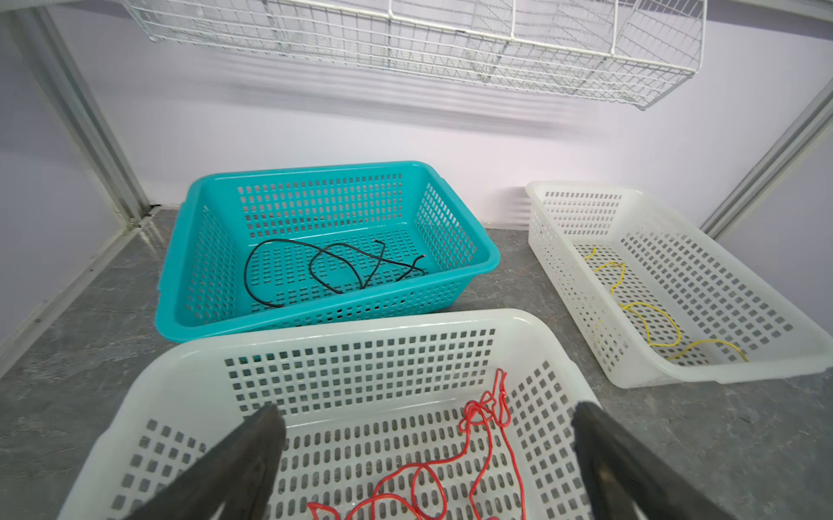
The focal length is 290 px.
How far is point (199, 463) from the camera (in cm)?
6.2
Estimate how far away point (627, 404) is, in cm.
36.1
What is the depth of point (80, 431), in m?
0.273
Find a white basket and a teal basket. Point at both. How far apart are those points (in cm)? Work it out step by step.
White basket: pixel (360, 326), depth: about 26.6 cm
Teal basket: pixel (316, 174), depth: about 45.1 cm
Offset in the image plane: about 20.8 cm
Depth offset = 45.1 - 26.6 = 18.5 cm
Straight-line distance = sqrt(offset in the image plane^2 + depth offset^2) = sqrt(20.8^2 + 18.5^2) = 27.8 cm
